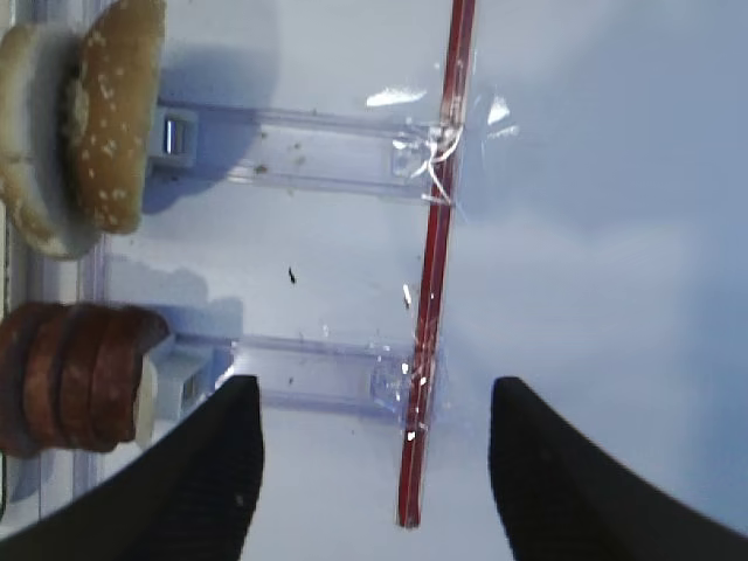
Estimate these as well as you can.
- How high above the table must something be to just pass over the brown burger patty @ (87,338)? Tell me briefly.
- It reaches 6.0cm.
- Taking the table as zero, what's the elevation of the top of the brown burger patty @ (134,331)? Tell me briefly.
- Its top is 5.8cm up.
